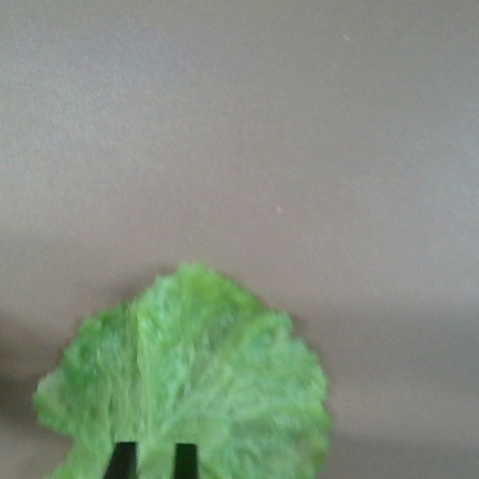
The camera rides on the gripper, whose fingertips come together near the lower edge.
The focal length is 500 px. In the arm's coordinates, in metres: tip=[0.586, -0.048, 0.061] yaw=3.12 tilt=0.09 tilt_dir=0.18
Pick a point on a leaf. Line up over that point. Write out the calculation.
Leaf: at (191, 363)
Spot straight below the gripper: (167, 439)
Offset right in the picture ≈ 0.008 m
Offset up in the picture ≈ 0.028 m
Picture right, in the arm's axes = (cos(yaw), sin(yaw)) = (cos(3.12), sin(3.12)) = (-1.000, 0.022)
Picture up, in the arm's axes = (-sin(yaw), cos(yaw)) = (-0.022, -1.000)
Move = offset right * picture right + offset up * picture up = 0.008 * (-1.000, 0.022) + 0.028 * (-0.022, -1.000) = (-0.009, -0.028) m
Target = tip + move = (0.586, -0.048) + (-0.009, -0.028) = (0.577, -0.076) m
Length of the move = sqrt((-0.009)^2 + (-0.028)^2) = 0.029 m
Lined up before moving (within 0.02 m)? 0.029 >= 0.02, so no
